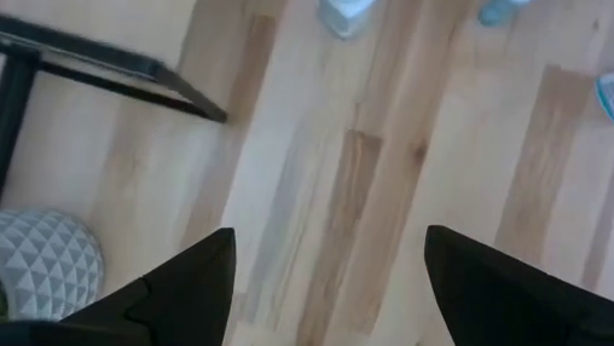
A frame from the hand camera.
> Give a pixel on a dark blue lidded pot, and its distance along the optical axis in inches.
No dark blue lidded pot visible.
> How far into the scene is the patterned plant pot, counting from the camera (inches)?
10.9 inches.
